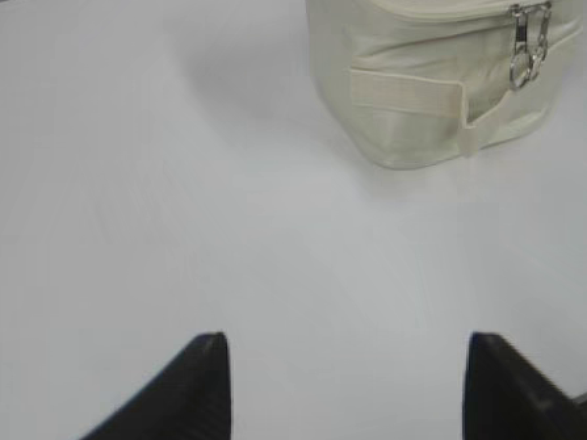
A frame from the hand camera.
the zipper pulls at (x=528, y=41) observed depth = 39.8 centimeters
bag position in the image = (x=449, y=32)
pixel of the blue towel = not in view
